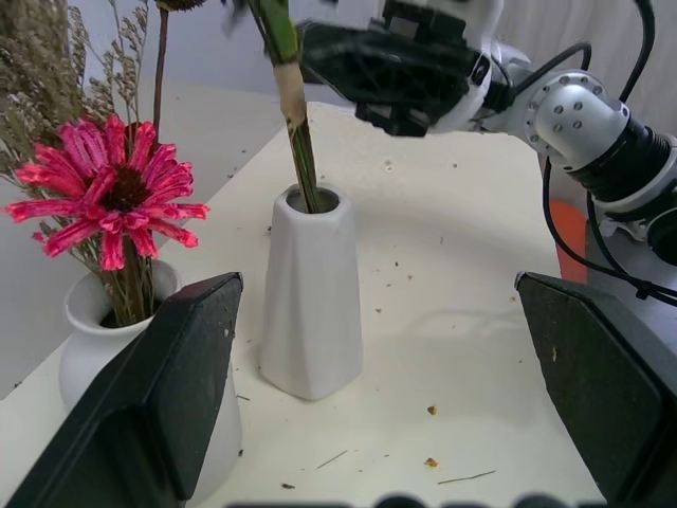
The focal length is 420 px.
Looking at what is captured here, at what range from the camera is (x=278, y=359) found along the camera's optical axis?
269 mm

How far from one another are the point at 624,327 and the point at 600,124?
0.252 m

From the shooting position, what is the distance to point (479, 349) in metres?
0.329

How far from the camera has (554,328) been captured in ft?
0.280

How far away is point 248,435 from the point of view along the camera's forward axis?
26.8 cm

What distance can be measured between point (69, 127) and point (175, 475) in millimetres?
126

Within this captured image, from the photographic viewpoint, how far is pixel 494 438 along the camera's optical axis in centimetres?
27.3

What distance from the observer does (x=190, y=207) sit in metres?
0.153

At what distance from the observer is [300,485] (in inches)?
9.73

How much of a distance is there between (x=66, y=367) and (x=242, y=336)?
0.504 ft

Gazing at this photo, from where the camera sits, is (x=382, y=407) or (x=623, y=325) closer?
(x=623, y=325)

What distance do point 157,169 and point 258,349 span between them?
0.634 ft

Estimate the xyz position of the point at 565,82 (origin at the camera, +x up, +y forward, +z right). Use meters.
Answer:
(0.114, 0.265, 0.146)

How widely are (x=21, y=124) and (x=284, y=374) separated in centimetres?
19.8

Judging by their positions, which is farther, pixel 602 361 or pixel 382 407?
pixel 382 407

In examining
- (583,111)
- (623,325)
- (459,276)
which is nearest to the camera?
(623,325)

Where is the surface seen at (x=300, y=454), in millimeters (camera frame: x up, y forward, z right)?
(-125, 261, -24)

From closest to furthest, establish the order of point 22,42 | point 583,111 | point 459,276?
point 22,42
point 583,111
point 459,276

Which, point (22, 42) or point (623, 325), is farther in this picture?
point (22, 42)

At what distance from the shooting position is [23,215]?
0.131m

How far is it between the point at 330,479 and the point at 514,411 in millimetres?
136

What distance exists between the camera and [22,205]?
0.130 metres

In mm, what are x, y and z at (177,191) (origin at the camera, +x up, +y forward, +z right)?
(25, 155, -61)
